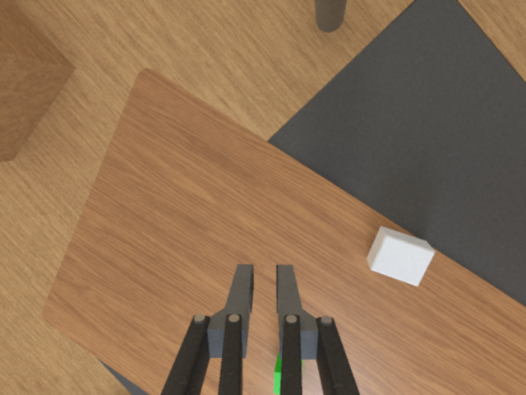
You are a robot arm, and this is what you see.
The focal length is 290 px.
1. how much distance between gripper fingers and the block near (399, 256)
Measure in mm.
It's 128 mm.
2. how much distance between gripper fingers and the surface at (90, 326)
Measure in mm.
It's 302 mm.
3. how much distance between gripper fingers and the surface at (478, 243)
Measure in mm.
It's 197 mm.
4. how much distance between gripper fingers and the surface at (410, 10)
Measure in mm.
It's 222 mm.
